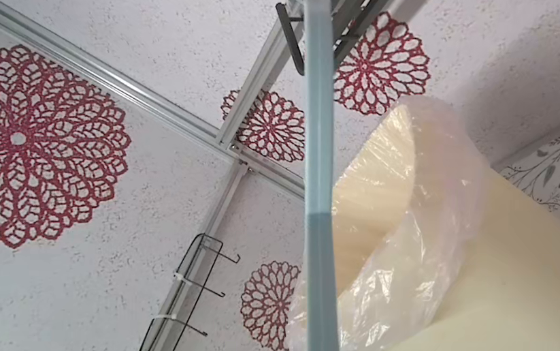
I'd like to know how much farther the point at (42,29) is than the point at (514,177) from where the camera is. Report lengths in millimetres. A rough figure will do. Don't use digits. two hundred eighty-six millimetres
Let me know whether the point at (460,14) is farther from the camera than 950 millimetres. no
Estimate the true distance between the point at (286,199) and the point at (87,83). Report lengths in millimetres. A rough figure will do. Don't use digits. four hundred seventy-one millimetres
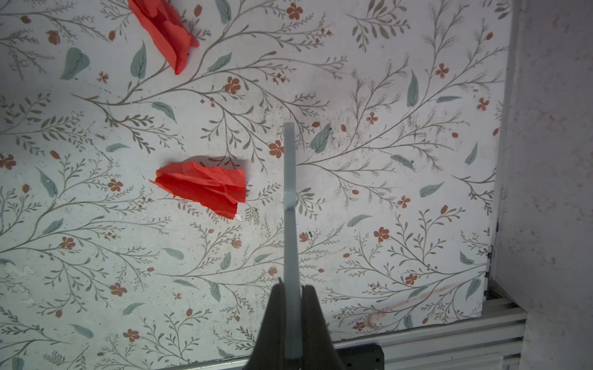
Let me know whether the point at (151,71) is farther from the camera than 400 millimetres. no
Estimate the true distance between the point at (90,31) and the point at (239,81). Report lengths in millimetres. A rough figure will do. Don't use digits. one hundred forty-two millimetres
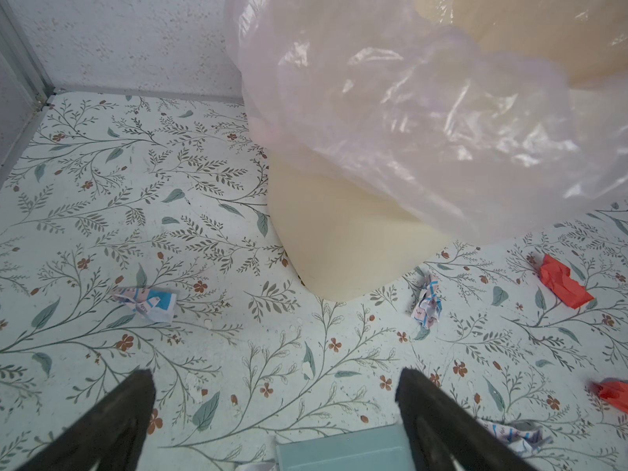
Let me know whether the point at (426,371) is farther from the camera than 200 millimetres. yes
Estimate the true distance between the point at (180,101) and the point at (426,371). Report lengths in millimetres. A rough figure will do. Don't use digits. five hundred thirty millimetres
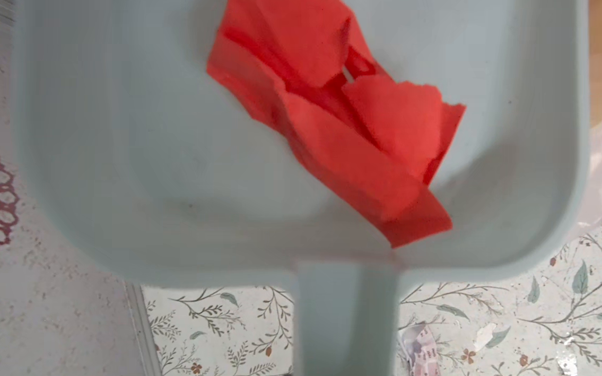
Let me know whether the point at (199,295) is farther from the camera than 920 millimetres. no
Estimate the true distance between the point at (167,325) and the point at (479,374). Report lengths in millimetres. A rough figure will do. Don't use digits. three hundred eighty-five millimetres
